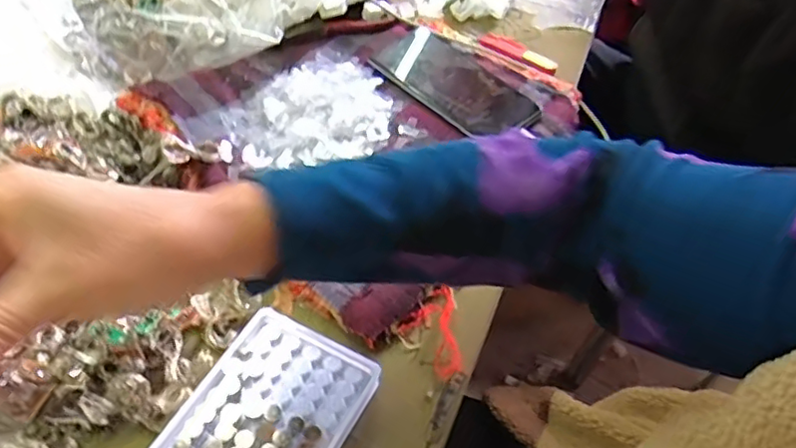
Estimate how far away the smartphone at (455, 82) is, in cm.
57.0
